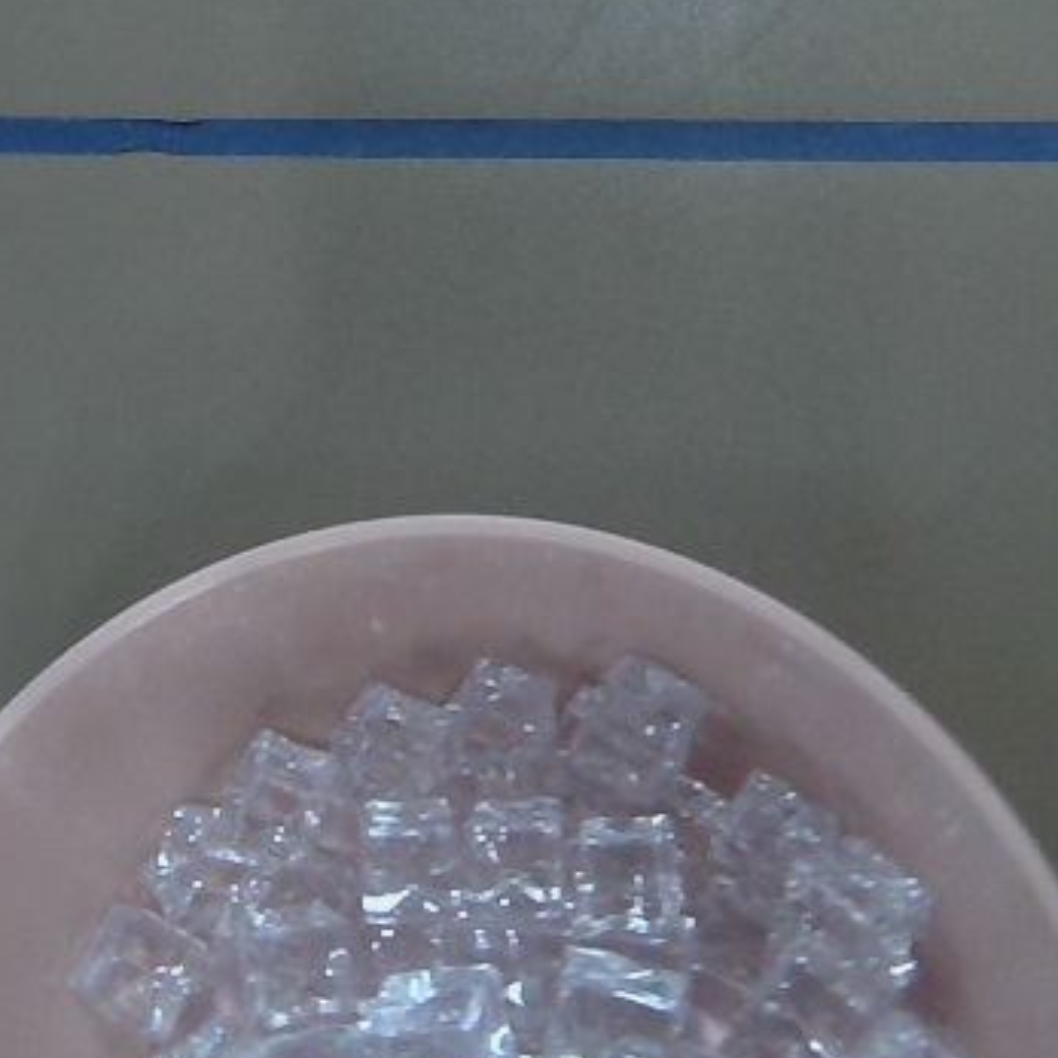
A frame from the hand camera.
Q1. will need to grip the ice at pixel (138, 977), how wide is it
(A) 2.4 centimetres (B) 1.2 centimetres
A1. (A)

